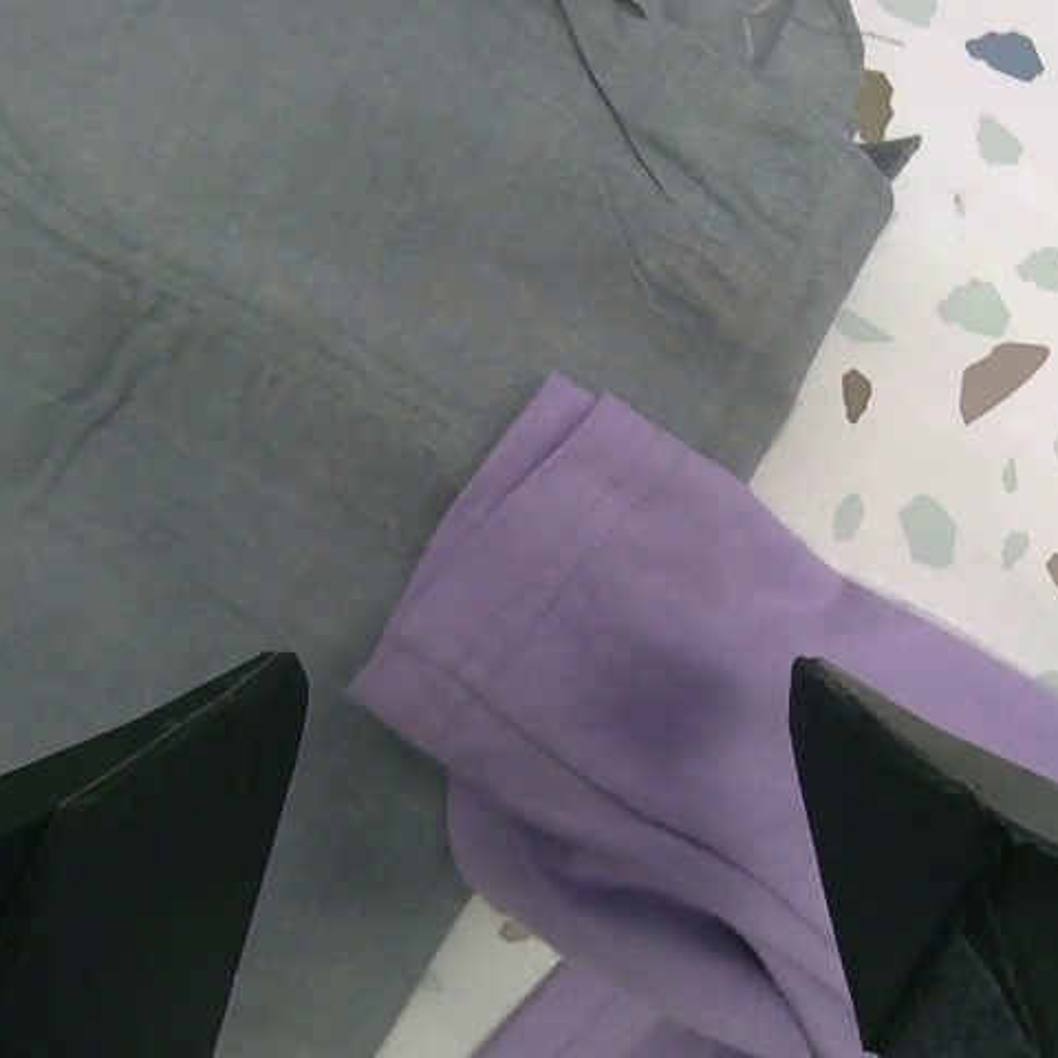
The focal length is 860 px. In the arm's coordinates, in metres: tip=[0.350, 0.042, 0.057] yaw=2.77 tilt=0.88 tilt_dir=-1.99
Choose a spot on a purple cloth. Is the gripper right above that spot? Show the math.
Purple cloth: at (609, 611)
Where the gripper would land: (542, 666)
Error right in the image ~ 0.013 m
Error up in the image ~ 0.010 m
Image right, in the arm's axes = (cos(yaw), sin(yaw)) = (cos(2.77), sin(2.77)) = (-0.932, 0.363)
Image up, in the arm's axes = (-sin(yaw), cos(yaw)) = (-0.363, -0.932)
Move = error right * image right + error up * image up = 0.013 * (-0.932, 0.363) + 0.010 * (-0.363, -0.932) = (-0.016, -0.005) m
Target = tip + move = (0.350, 0.042) + (-0.016, -0.005) = (0.334, 0.037) m
Distance to move = sqrt((-0.016)**2 + (-0.005)**2) = 0.017 m
Lined up (within 0.02 m)? 0.017 < 0.02, so yes
